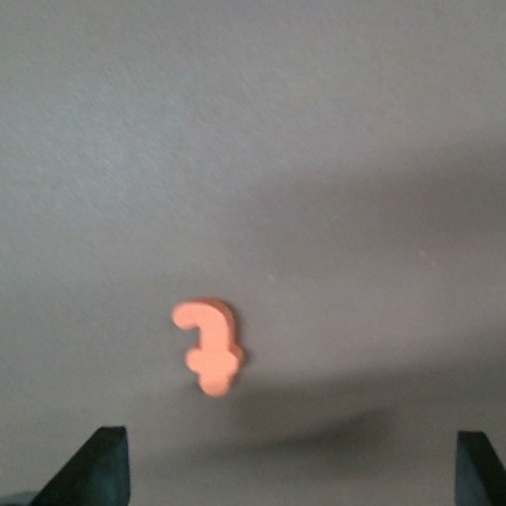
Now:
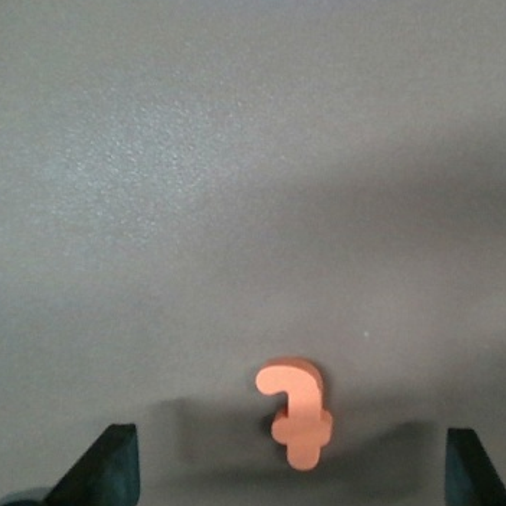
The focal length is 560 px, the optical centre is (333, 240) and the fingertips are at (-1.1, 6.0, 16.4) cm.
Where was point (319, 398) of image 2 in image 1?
[227, 333]
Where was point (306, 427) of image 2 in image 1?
[215, 357]
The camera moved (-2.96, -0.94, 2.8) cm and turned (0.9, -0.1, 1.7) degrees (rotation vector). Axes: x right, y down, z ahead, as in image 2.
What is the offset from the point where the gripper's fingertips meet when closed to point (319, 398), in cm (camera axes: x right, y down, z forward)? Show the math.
In image 1: (227, 333)
Lens distortion: small
Without the rotation = (227, 333) rotated by (-0.9, 0.1, -1.7) degrees = (231, 345)
Shift in x = 231 - 319 = -88 px
Pixels from centre = 231 - 333 = -102 px
Depth = (focal length * move right - pixels from centre * move ahead) / shift = (560 * (-2.96) - (-102) * 2.8) / (-88) = (-1657.6 - (-285.6)) / (-88) = -1372 / (-88) = 15.6 cm
Right of the camera = (x - centre x) * depth / focal length = (319 - 333) * 15.6 / 560 = -0.4 cm
Down from the camera = (y - centre y) * depth / focal length = (398 - 240) * 15.6 / 560 = 4.4 cm
Offset = (right, down, depth) - fingertips = (-0.4, 4.4, 15.6) - (-1.1, 6.0, 16.4) = (0.7, -1.6, -0.8) cm
Between the fingers? maybe
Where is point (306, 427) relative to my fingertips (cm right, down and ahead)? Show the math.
In image 1: (215, 357)
Lens distortion: small
Without the rotation = (215, 357) rotated by (-0.9, 0.1, -1.7) degrees = (219, 370)
Shift in x = 219 - 306 = -87 px
Pixels from centre = 219 - 333 = -114 px
Depth = (focal length * move right - pixels from centre * move ahead) / shift = (560 * (-2.96) - (-114) * 2.8) / (-87) = (-1657.6 - (-319.2)) / (-87) = -1338.4 / (-87) = 15.4 cm
Right of the camera = (x - centre x) * depth / focal length = (306 - 333) * 15.4 / 560 = -0.7 cm
Down from the camera = (y - centre y) * depth / focal length = (427 - 240) * 15.4 / 560 = 5.1 cm
Offset = (right, down, depth) - fingertips = (-0.7, 5.1, 15.4) - (-1.1, 6.0, 16.4) = (0.4, -0.9, -1.0) cm
Between the fingers? yes
